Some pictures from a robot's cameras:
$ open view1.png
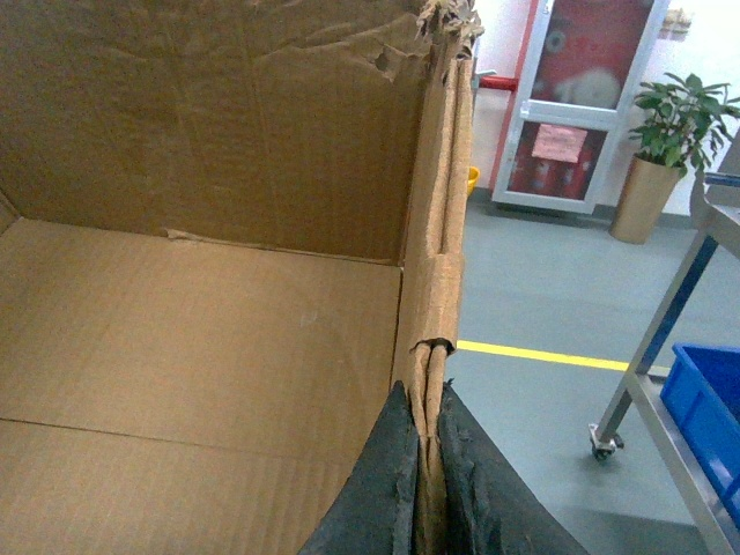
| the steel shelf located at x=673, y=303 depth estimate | 1.06 m. |
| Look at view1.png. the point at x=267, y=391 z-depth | 0.28 m. |
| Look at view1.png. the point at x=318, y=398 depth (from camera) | 0.28 m. |
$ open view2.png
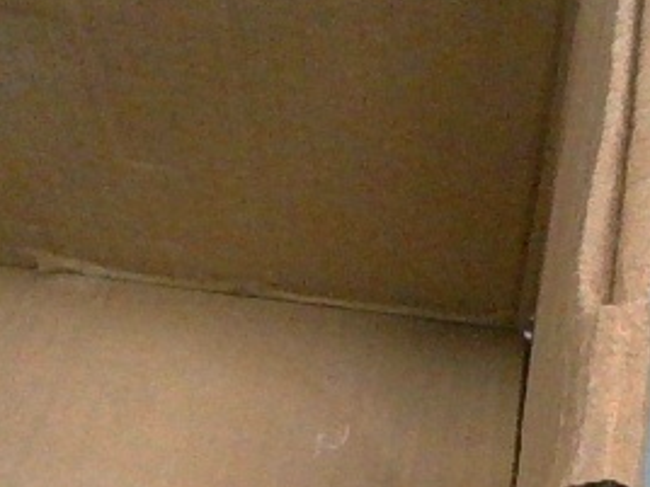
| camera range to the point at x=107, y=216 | 0.33 m. |
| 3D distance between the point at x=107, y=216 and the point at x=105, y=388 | 0.06 m. |
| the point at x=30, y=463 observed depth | 0.31 m. |
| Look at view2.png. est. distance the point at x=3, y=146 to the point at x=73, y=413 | 0.08 m. |
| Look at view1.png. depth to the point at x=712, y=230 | 0.95 m. |
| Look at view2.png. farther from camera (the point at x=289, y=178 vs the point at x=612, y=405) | The point at x=289, y=178. |
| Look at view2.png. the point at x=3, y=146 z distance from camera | 0.32 m. |
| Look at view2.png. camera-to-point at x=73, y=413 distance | 0.32 m. |
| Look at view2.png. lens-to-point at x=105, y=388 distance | 0.33 m. |
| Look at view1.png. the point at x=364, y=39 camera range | 0.21 m. |
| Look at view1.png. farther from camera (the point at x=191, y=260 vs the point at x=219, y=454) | The point at x=191, y=260. |
